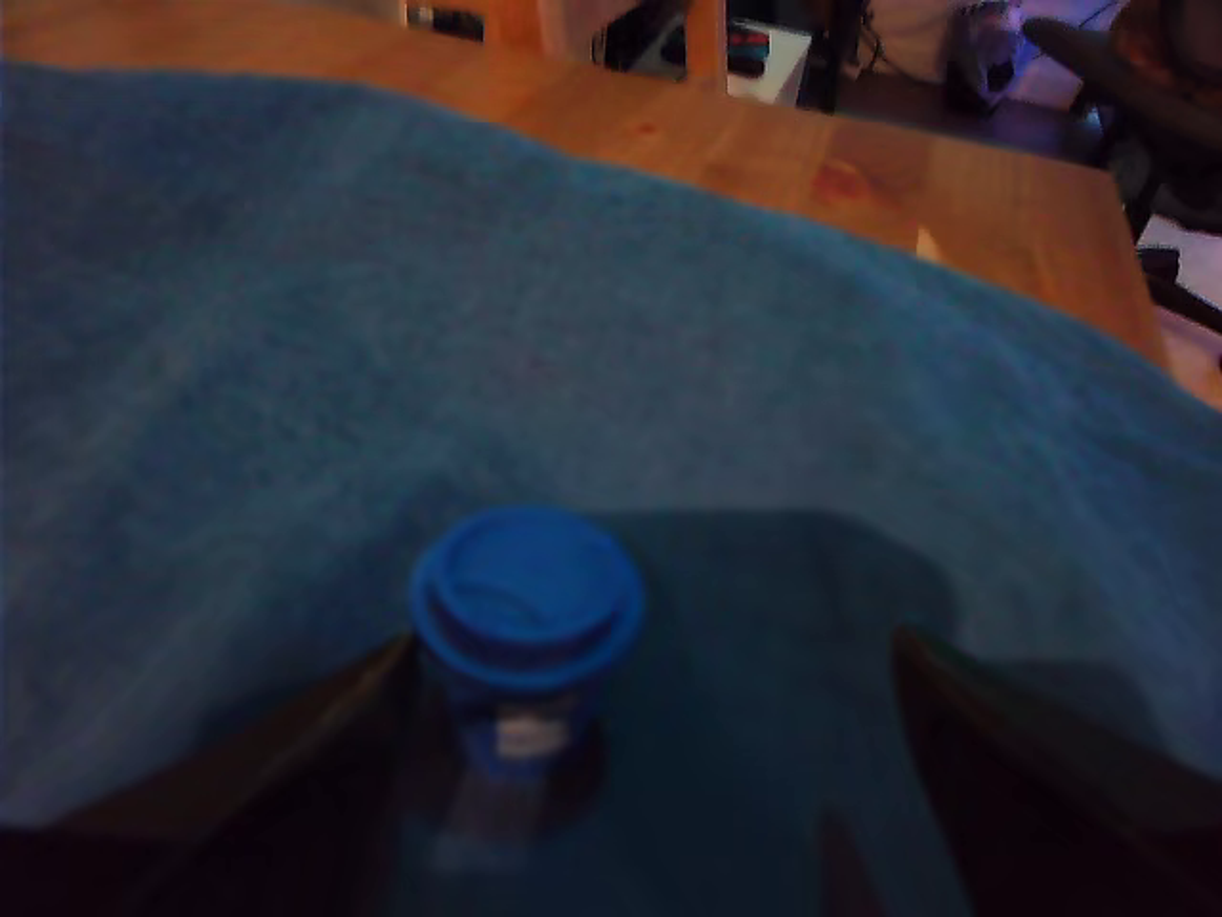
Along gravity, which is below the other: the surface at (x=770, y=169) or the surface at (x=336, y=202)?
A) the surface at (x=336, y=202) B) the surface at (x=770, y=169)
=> B)
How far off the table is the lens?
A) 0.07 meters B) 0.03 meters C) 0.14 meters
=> C)
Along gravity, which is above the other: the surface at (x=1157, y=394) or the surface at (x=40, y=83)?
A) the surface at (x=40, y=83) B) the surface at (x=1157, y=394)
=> A)
